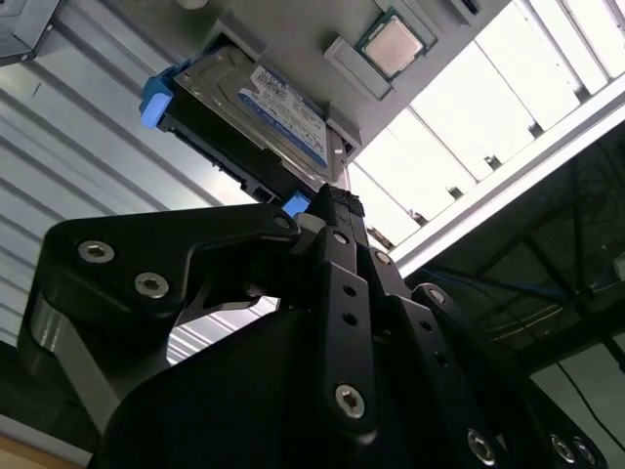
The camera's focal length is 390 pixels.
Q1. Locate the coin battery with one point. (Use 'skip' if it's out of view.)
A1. skip

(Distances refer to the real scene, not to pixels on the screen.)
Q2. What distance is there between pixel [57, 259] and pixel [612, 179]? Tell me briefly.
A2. ~149.4 centimeters

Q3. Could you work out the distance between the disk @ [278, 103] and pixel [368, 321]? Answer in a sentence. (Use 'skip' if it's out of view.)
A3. My estimate is 17.4 centimeters.

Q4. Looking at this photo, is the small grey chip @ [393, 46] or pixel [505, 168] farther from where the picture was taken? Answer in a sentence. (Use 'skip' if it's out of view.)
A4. I'd go with pixel [505, 168].

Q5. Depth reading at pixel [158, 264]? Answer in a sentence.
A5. It's roughly 7.8 centimeters from the lens.

